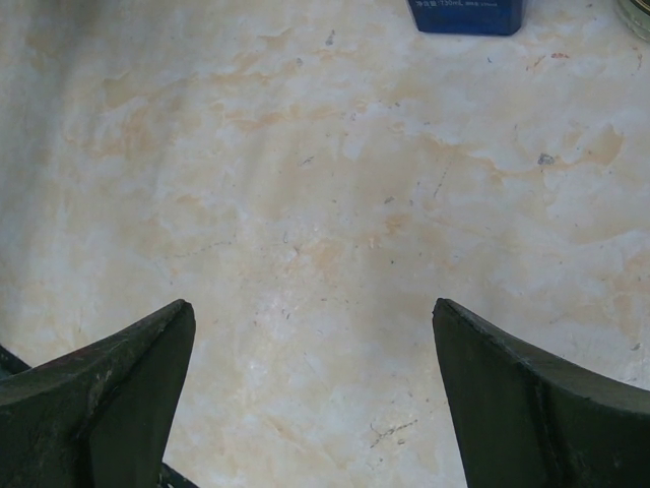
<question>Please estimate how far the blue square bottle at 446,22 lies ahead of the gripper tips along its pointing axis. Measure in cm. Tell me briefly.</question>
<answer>Approximately 17.3cm.</answer>
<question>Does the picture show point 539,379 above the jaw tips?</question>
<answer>No.</answer>
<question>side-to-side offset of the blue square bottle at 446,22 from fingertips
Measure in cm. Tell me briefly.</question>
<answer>About 7.2cm to the right.</answer>
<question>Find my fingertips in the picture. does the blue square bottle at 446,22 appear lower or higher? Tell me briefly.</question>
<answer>In the picture, the blue square bottle at 446,22 appears higher than the fingertips.</answer>
